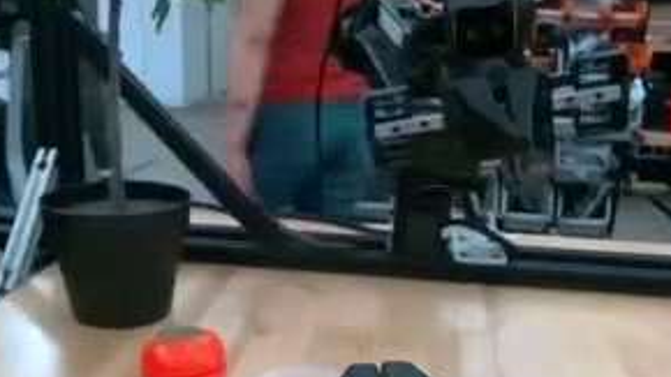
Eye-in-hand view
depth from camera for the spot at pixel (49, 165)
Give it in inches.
28.0 inches.
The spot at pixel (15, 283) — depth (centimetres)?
Its depth is about 65.6 centimetres.
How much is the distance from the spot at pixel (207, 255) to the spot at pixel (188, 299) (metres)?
They're about 0.104 metres apart.
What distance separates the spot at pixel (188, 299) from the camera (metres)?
Maybe 0.646 metres.
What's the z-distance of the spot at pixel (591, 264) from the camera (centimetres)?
Roughly 74.0 centimetres.
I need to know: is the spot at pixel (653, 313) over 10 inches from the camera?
Yes
